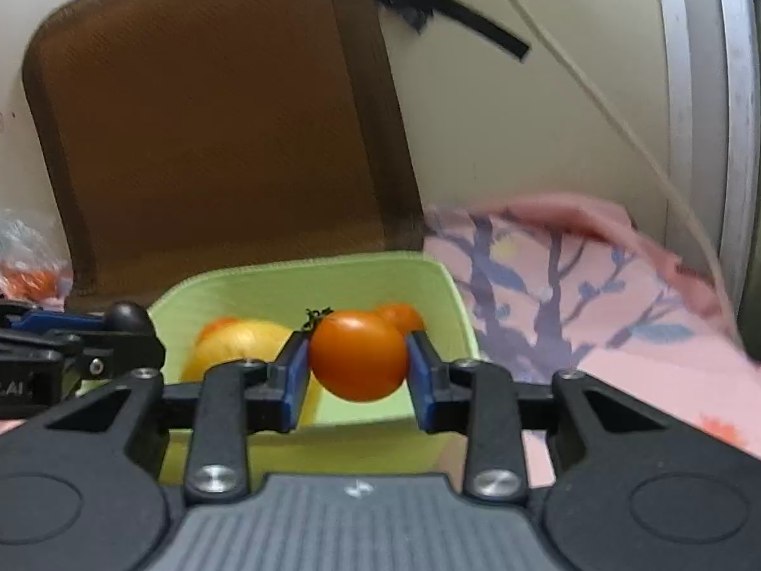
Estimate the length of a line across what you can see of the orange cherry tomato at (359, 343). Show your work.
Real size: about 2.6 cm
Endpoints: (359, 311), (359, 401)
Size in the image = 401 - 311 = 90 px
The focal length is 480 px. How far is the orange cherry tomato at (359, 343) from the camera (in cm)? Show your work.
Distance = focal length * real size / size in the image = 480 * 2.6 / 90 = 13.9 cm
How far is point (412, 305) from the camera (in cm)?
29.6
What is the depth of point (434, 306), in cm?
27.4
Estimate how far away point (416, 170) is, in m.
0.436
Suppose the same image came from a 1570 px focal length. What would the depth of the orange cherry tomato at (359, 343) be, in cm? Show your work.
Distance = focal length * real size / size in the image = 1570 * 2.6 / 90 = 45.4 cm
